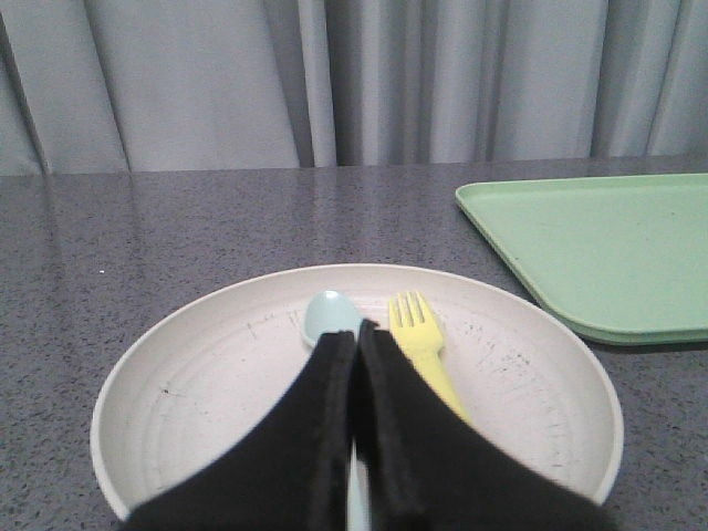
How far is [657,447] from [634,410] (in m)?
0.022

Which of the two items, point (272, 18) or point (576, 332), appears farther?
point (272, 18)

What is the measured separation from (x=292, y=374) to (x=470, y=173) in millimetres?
400

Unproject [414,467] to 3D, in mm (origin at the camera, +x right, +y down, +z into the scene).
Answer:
(7, 28, 67)

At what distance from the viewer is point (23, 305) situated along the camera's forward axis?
13.25 inches

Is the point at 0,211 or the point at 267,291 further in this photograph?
the point at 0,211

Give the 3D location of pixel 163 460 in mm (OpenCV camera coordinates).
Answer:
(-73, 84, 210)

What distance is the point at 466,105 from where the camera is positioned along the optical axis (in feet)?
2.080

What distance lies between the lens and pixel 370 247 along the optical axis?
413 mm

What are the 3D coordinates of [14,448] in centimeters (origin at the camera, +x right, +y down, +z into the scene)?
(-13.9, 8.5, 22.4)

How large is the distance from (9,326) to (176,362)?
0.127 meters

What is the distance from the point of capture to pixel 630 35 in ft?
2.054

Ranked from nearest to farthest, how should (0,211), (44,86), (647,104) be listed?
(0,211) < (44,86) < (647,104)

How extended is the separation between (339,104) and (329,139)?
4.4 cm

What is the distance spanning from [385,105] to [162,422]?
0.480 m

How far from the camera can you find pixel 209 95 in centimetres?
60.5

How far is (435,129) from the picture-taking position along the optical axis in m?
0.649

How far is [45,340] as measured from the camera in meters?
0.300

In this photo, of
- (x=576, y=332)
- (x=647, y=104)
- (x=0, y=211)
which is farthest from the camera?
(x=647, y=104)

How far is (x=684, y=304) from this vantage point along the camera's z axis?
0.317 m

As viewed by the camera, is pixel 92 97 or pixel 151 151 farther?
pixel 151 151

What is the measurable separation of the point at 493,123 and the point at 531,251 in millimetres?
313

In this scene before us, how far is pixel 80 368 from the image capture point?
0.902 feet
